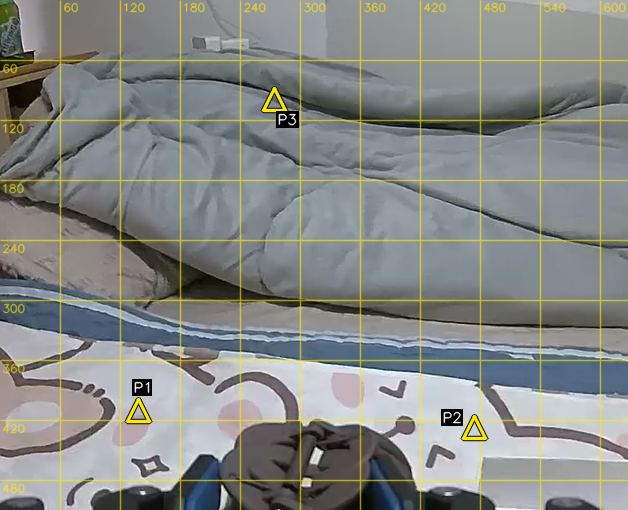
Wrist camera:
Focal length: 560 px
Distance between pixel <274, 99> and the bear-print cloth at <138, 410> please 598 mm
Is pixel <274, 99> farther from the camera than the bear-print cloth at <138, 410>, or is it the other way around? Pixel <274, 99>
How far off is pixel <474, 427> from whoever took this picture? 454 mm
